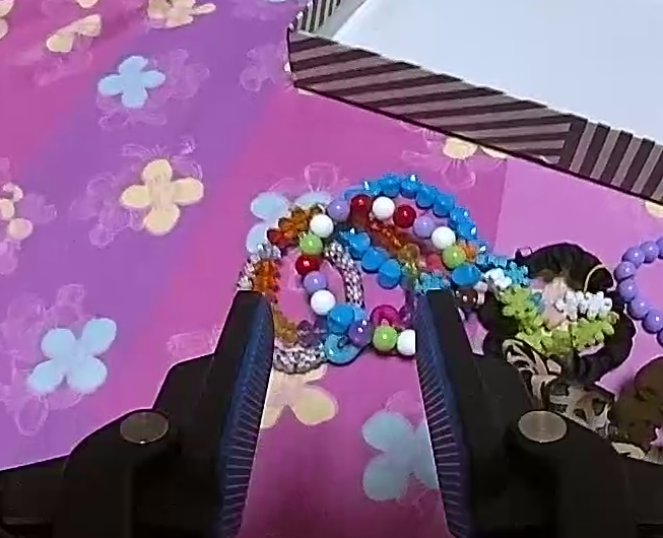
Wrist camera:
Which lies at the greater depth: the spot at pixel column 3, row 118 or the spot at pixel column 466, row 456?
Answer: spot at pixel column 3, row 118
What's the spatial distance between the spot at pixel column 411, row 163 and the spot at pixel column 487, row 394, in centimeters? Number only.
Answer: 21.6
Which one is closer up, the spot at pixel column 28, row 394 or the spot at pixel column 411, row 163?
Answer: spot at pixel column 28, row 394
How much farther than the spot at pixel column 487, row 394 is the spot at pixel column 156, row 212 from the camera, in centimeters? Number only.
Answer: 18.9
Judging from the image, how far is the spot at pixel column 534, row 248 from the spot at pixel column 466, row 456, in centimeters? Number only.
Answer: 20.2
